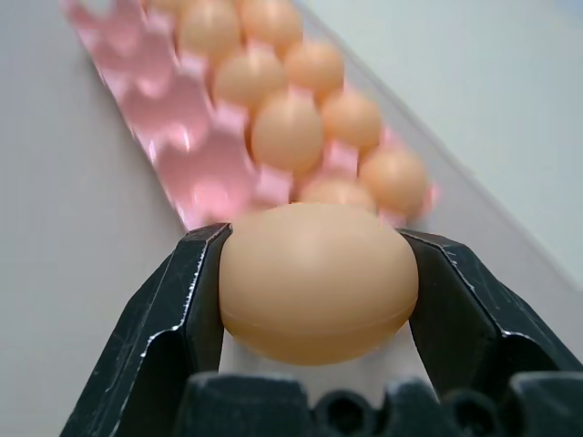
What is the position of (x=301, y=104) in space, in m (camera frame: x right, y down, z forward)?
(0.008, -0.060, 0.191)

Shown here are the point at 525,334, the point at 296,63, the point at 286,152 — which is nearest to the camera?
the point at 525,334

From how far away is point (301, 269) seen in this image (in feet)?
0.246

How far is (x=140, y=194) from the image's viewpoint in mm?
197

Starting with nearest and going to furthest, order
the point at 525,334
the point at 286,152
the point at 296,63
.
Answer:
1. the point at 525,334
2. the point at 286,152
3. the point at 296,63

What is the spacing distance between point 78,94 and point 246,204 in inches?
5.68

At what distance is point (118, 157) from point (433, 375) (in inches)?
7.71

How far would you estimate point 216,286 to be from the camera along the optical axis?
79mm

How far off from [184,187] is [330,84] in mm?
114

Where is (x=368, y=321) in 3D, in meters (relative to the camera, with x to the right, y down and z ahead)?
(0.017, 0.022, 0.076)

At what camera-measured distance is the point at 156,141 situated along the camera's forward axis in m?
0.174

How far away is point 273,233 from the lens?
81mm

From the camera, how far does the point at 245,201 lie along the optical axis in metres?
0.172

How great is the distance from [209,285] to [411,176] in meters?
0.145

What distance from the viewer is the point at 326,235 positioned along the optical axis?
0.262 ft

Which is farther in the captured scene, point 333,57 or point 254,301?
point 333,57

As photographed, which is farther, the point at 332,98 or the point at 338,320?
the point at 332,98

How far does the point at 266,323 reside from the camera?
0.074 meters

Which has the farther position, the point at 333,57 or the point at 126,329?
the point at 333,57

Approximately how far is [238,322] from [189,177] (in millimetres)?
114

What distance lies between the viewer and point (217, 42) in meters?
0.216

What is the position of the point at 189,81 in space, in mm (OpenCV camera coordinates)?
(-55, -77, 203)
